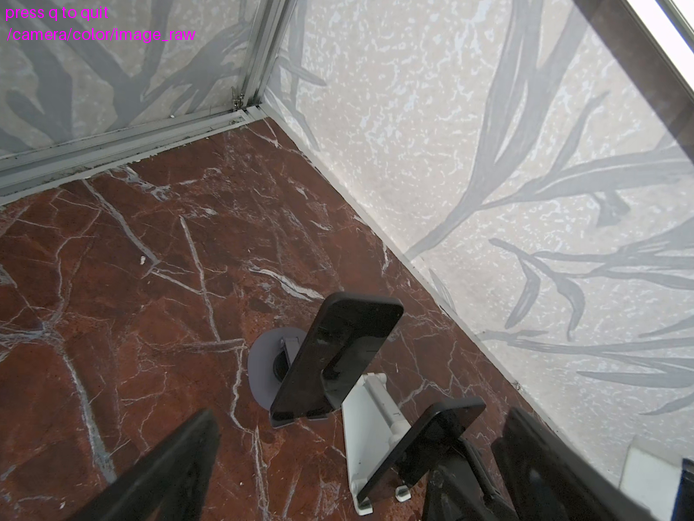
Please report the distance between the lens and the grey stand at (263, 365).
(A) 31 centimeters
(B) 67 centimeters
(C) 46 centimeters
A
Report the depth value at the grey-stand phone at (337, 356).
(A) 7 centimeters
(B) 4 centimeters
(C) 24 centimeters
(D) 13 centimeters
C
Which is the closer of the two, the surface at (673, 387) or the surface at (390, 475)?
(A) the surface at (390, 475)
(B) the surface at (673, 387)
A
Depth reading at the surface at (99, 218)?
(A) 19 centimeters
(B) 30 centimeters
B
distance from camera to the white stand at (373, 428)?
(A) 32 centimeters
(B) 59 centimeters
A
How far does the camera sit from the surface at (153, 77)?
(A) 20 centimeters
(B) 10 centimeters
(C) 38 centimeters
C
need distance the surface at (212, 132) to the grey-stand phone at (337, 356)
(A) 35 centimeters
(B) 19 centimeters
A
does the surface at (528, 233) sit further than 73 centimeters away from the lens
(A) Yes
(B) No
B
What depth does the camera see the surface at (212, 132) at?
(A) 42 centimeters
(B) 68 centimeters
A
